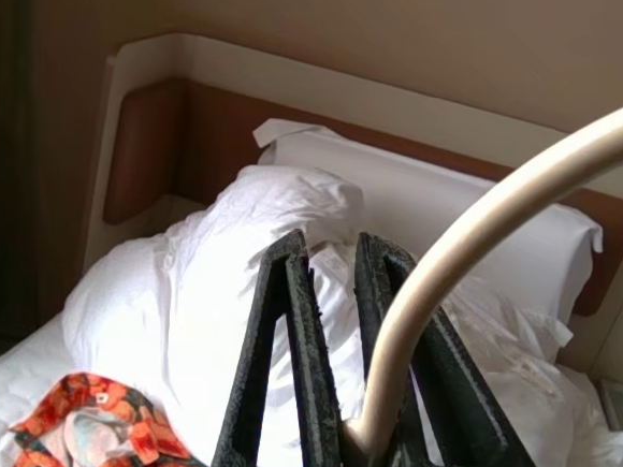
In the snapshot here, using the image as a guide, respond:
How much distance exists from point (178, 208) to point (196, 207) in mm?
42

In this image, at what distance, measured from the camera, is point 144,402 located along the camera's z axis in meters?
1.04

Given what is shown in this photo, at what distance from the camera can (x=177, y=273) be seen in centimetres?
118.3

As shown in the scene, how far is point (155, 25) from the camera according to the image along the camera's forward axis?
1790 millimetres

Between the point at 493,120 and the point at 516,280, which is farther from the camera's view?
the point at 493,120

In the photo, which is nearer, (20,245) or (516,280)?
(516,280)

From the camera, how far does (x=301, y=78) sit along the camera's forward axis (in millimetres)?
1627

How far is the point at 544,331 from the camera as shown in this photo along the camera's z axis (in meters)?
1.38

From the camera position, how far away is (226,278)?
1.02m

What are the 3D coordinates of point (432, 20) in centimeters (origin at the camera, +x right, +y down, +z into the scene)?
(26.8, -47.4, 160.4)

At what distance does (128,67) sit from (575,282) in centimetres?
103.1

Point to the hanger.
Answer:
(517,181)

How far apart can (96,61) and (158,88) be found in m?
0.40

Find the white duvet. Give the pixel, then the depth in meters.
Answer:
[237,268], 1.019 meters

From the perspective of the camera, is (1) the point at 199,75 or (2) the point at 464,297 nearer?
(2) the point at 464,297

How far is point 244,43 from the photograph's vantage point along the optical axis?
1738mm

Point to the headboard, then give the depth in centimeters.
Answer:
(194,139), 166.0 centimeters

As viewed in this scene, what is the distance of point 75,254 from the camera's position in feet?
6.62

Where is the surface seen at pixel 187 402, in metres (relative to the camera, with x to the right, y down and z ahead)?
(-0.191, 0.258, 1.039)

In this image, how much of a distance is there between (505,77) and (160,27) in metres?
0.86
